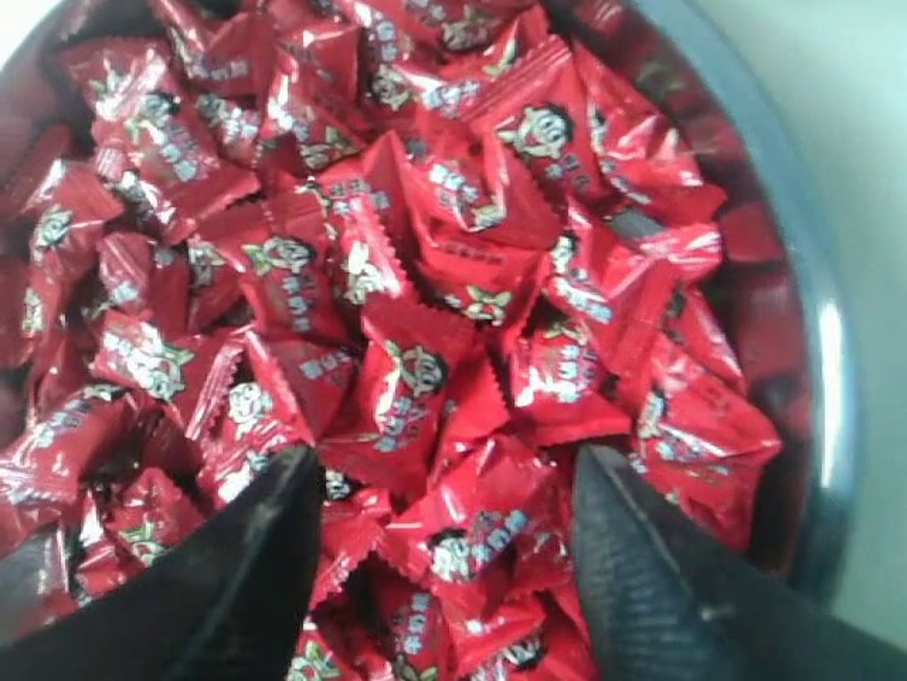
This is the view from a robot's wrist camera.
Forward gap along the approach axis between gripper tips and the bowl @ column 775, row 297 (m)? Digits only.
0.027
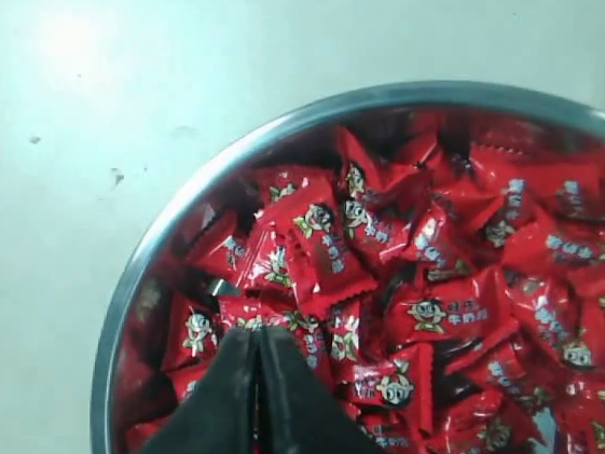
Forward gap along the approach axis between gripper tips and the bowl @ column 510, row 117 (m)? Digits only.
0.067
